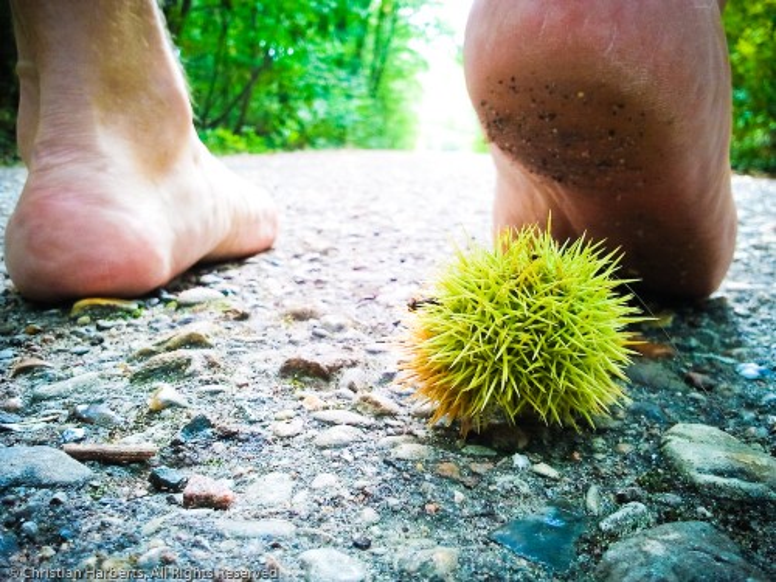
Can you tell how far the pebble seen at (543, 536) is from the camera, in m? Maybe 0.197 m.
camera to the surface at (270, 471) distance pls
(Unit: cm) 21.2 cm, roughly.
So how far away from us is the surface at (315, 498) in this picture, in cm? 20.3 cm from the camera.
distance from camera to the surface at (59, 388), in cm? Somewhere near 24.5 cm.
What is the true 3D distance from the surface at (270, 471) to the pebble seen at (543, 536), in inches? Somewhere around 2.5 in.
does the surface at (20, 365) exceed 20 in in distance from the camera no
